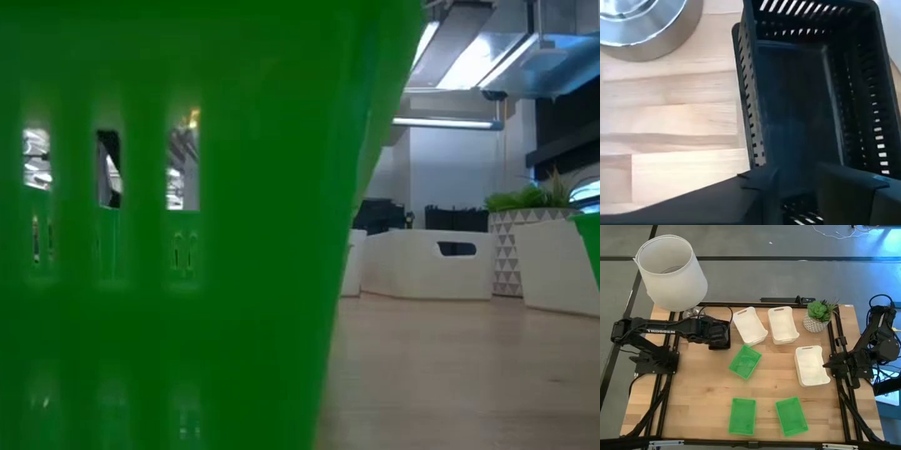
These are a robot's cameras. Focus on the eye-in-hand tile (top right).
1. From the tips of the fingers, how far is it to the black basket at x=819, y=92? Roughly is fine. Tell me briefly.
Something like 15 cm.
